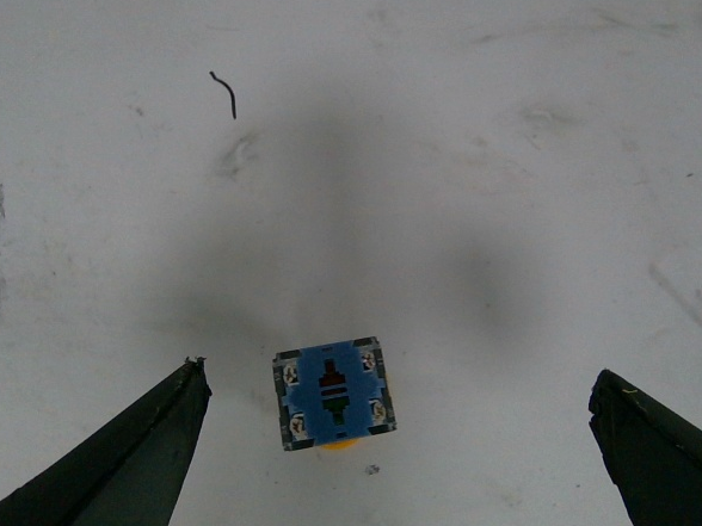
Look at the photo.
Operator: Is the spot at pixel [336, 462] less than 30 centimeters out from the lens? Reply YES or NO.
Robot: YES
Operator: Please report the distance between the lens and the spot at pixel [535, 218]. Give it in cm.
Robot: The spot at pixel [535, 218] sits about 24.9 centimeters away.
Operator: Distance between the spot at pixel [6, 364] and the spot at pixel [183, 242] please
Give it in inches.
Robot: Around 3.7 inches.
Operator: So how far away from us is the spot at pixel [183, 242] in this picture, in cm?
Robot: It's roughly 23.6 centimeters from the lens.
